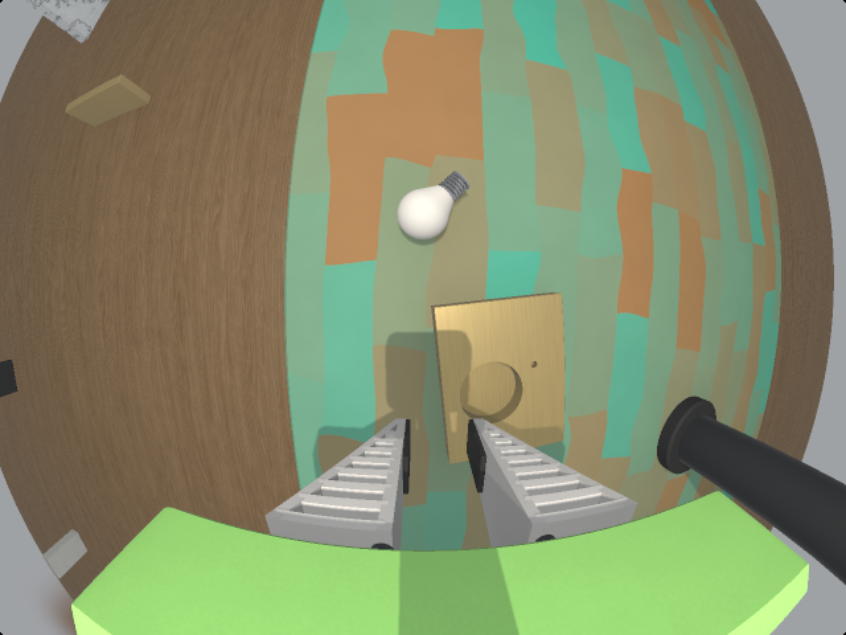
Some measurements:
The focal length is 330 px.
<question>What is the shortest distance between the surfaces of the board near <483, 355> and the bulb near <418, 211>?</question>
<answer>47 mm</answer>
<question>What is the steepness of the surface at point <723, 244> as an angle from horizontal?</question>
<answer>0°</answer>
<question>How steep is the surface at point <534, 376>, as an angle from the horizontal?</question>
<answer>0°</answer>
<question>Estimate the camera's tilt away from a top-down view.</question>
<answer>7°</answer>
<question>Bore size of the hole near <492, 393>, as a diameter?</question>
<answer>48 mm</answer>
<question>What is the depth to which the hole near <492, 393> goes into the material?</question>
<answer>16 mm</answer>
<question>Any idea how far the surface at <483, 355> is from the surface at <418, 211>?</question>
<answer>108 mm</answer>
